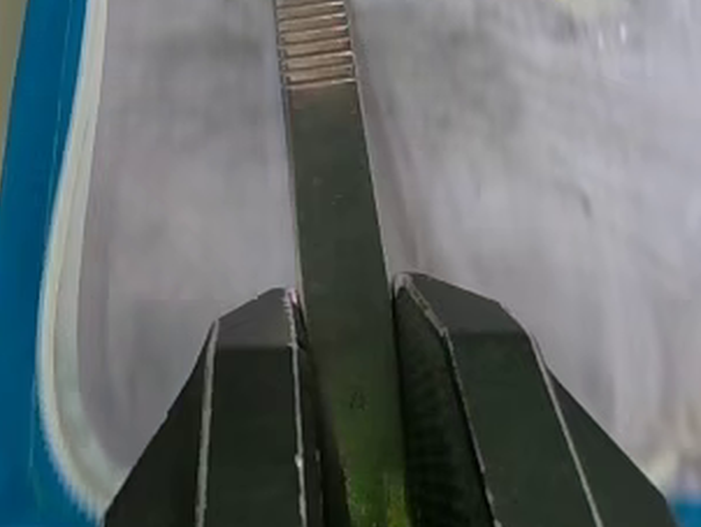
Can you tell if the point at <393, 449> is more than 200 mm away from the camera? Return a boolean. false
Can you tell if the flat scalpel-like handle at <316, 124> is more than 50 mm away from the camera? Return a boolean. true
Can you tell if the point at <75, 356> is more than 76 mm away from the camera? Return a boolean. true
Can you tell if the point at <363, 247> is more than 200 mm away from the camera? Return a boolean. false
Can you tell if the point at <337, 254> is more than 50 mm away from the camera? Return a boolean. true
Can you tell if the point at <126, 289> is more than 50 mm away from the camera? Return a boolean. true
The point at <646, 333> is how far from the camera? Looks like 118 mm.
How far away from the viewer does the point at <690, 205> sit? It's about 125 mm away.
